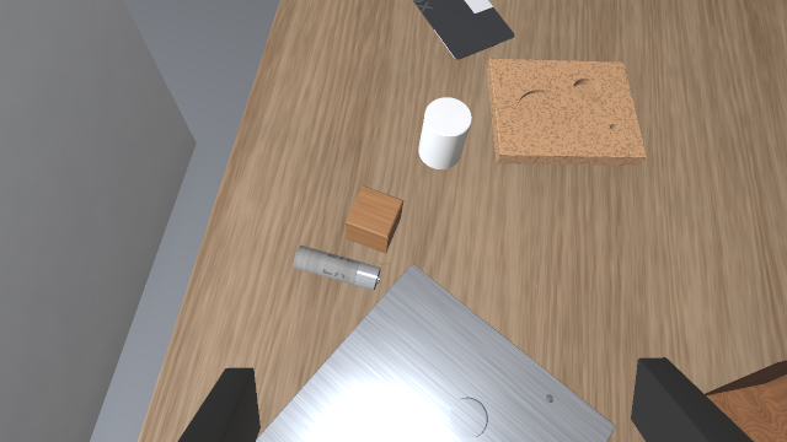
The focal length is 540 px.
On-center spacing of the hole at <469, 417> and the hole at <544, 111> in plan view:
8 inches
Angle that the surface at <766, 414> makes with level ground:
90°
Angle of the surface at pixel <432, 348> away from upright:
90°
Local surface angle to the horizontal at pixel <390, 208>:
1°
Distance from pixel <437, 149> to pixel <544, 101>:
4 inches
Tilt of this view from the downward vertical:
25°
